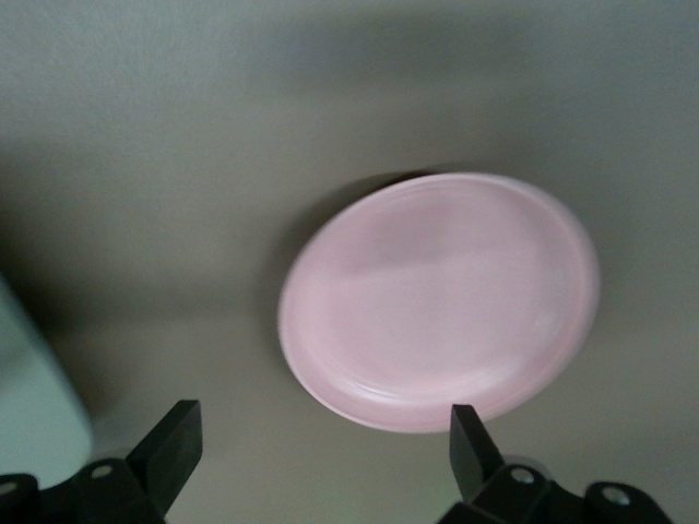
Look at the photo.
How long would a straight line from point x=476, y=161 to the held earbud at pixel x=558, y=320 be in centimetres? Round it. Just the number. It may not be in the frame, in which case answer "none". none
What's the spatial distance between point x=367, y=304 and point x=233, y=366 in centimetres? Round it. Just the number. 11
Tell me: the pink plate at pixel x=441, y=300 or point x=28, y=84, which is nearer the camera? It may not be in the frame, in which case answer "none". point x=28, y=84
